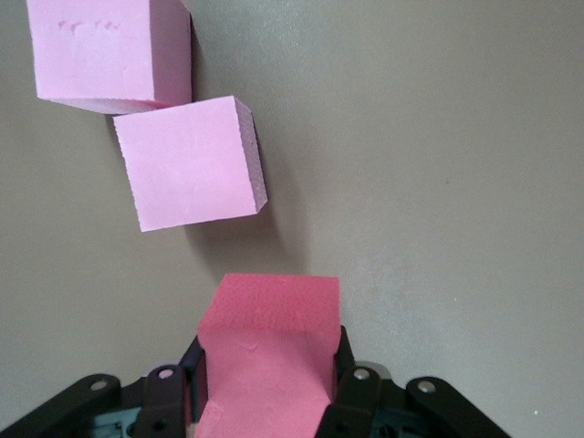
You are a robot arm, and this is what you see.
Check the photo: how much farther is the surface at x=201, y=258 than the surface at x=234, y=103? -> 77 millimetres
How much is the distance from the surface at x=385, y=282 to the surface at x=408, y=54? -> 151 millimetres
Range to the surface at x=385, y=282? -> 249 millimetres
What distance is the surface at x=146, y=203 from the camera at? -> 183 millimetres
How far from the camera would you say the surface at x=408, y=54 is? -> 221 millimetres
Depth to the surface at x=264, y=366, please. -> 133 millimetres
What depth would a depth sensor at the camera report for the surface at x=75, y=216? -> 248 millimetres
